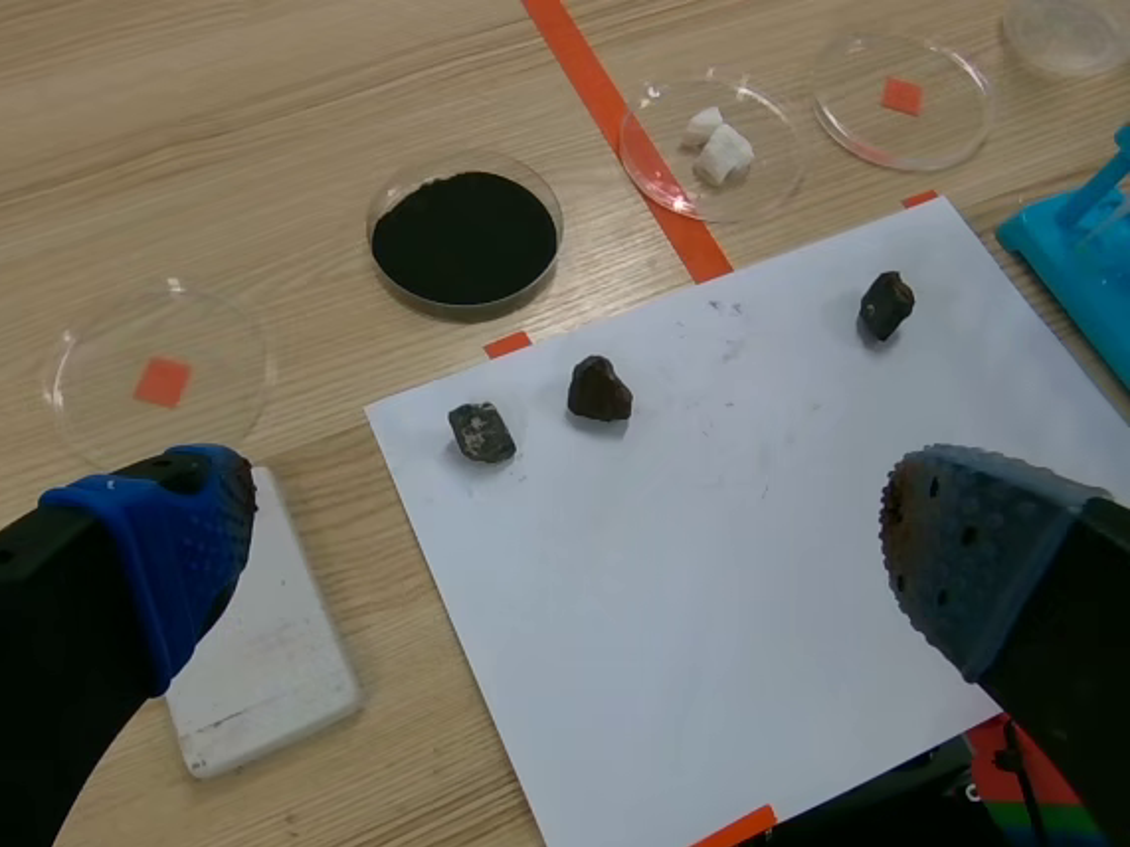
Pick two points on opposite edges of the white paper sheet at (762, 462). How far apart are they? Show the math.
True size ≈ 21.2 cm
Edges: (689, 289), (891, 766)
Size in pixels = √((891 − 689)² + (766 − 289)²) = 518 px
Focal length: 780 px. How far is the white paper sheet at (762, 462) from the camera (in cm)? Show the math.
Distance from the camera = focal length × true size ÷ size in pixels = 780 × 21.2 ÷ 518 = 31.9 cm
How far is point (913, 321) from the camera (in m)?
0.35
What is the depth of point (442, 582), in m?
0.30
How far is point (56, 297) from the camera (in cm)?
34.6
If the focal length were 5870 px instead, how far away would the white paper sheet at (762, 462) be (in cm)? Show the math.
Distance from the camera = focal length × true size ÷ size in pixels = 5870 × 21.2 ÷ 518 = 240.2 cm
